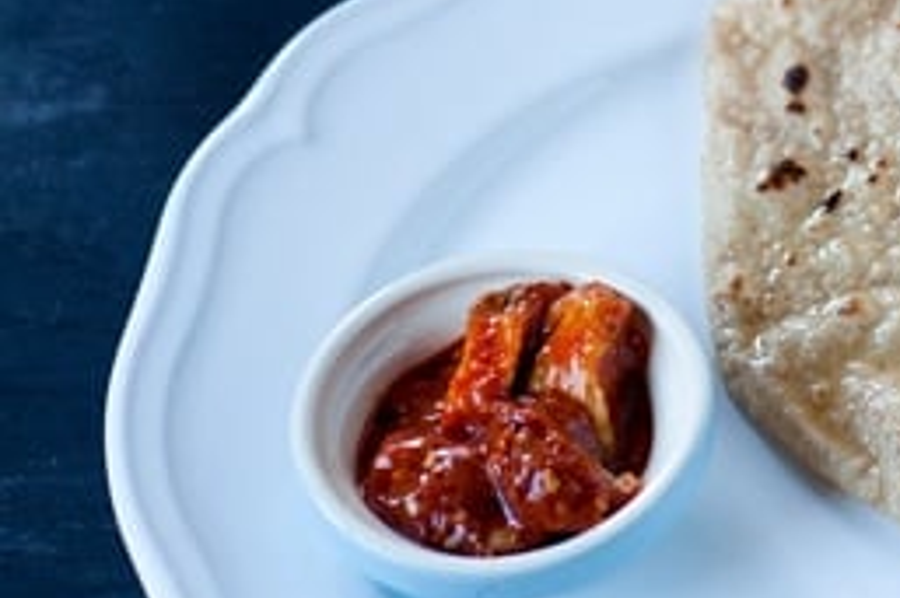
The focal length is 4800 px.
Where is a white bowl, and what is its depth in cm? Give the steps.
Pixel: (432, 330)
Edge pixels: (292, 428), (709, 428)
Apparent size = 709 − 292 = 417 px
True size ≈ 6.4 cm
Distance = focal length × true size / apparent size = 4800 × 6.4 / 417 = 73.7 cm
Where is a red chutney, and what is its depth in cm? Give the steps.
Pixel: (516, 424)
Edge pixels: (386, 522), (646, 319)
Apparent size = √((646 − 386)² + (522 − 319)²) = 330 px
True size ≈ 5.0 cm
Distance = focal length × true size / apparent size = 4800 × 5.0 / 330 = 72.7 cm
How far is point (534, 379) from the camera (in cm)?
74.2
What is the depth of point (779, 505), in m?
0.744
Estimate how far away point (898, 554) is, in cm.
73.7
